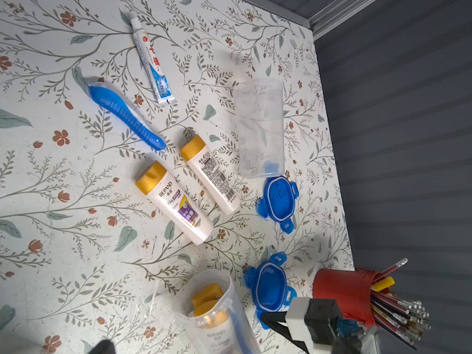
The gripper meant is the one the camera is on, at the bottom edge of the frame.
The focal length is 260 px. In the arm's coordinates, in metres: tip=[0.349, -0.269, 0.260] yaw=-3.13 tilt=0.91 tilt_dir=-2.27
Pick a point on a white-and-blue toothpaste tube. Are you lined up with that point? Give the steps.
White-and-blue toothpaste tube: pixel (150, 61)
Going straight down, the gripper lands at: (79, 287)
Error right in the image: about 0.058 m
Error up in the image: about 0.264 m
Image right, in the arm's axes = (cos(yaw), sin(yaw)) = (cos(-3.13), sin(-3.13)) = (-1.000, -0.012)
Image up, in the arm's axes = (-sin(yaw), cos(yaw)) = (0.012, -1.000)
Move = error right * image right + error up * image up = 0.058 * (-1.000, -0.012) + 0.264 * (0.012, -1.000) = (-0.055, -0.265) m
New position = tip + move = (0.349, -0.269) + (-0.055, -0.265) = (0.294, -0.534) m
Distance to move = sqrt((-0.055)^2 + (-0.265)^2) = 0.271 m
Lined up (within 0.02 m)? 0.271 >= 0.02, so no
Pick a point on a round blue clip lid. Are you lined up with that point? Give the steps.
Round blue clip lid: pixel (269, 286)
Going straight down, the gripper lands at: (79, 287)
Error right in the image: about 0.305 m
Error up in the image: about -0.023 m
Image right, in the arm's axes = (cos(yaw), sin(yaw)) = (cos(-3.13), sin(-3.13)) = (-1.000, -0.012)
Image up, in the arm's axes = (-sin(yaw), cos(yaw)) = (0.012, -1.000)
Move = error right * image right + error up * image up = 0.305 * (-1.000, -0.012) + (-0.023) * (0.012, -1.000) = (-0.305, 0.019) m
New position = tip + move = (0.349, -0.269) + (-0.305, 0.019) = (0.044, -0.250) m
Distance to move = sqrt((-0.305)^2 + 0.019^2) = 0.306 m
Lined up (within 0.02 m)? 0.306 >= 0.02, so no
